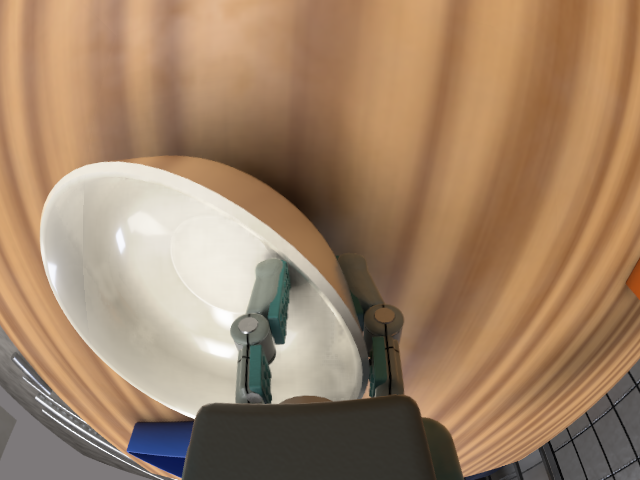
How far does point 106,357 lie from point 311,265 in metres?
0.131

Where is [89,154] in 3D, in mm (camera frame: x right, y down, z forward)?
(-111, -41, 112)

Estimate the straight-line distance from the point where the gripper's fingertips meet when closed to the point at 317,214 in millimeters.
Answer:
34

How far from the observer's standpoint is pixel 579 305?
7.09 inches

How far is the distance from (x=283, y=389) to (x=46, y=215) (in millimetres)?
125

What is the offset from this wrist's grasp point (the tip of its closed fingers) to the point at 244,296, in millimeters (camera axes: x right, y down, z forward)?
(-34, 9, 23)

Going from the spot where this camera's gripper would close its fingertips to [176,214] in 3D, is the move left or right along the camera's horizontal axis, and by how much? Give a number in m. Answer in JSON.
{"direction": "left", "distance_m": 0.059}

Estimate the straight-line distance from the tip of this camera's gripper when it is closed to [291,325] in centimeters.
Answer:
3.1

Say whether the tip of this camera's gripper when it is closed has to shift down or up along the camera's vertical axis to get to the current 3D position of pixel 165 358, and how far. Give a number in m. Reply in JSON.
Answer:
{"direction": "down", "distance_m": 0.046}

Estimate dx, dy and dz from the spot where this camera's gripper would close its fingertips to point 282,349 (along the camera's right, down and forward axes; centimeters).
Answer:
(-1.7, 3.6, 2.4)

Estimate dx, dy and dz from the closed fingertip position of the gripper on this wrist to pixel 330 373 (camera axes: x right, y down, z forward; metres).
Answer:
(0.006, 0.035, -0.005)

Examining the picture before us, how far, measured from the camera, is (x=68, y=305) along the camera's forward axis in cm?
10.2

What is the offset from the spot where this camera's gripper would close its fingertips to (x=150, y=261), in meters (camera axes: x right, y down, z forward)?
(-0.082, -0.008, 0.014)

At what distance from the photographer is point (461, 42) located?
0.092 meters

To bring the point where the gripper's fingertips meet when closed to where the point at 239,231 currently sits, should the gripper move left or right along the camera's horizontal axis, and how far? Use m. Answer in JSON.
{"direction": "left", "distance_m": 0.031}

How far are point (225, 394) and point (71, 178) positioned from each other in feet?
0.414

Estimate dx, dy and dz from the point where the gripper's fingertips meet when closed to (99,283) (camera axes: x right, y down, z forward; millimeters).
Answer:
(-104, 2, -1)

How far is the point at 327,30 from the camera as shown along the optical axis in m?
0.092

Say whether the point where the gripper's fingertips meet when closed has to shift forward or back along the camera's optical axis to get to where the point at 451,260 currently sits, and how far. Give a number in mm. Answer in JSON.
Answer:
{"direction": "forward", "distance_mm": 31}

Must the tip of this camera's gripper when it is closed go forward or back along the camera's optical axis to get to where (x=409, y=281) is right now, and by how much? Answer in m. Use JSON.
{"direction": "forward", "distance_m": 0.038}
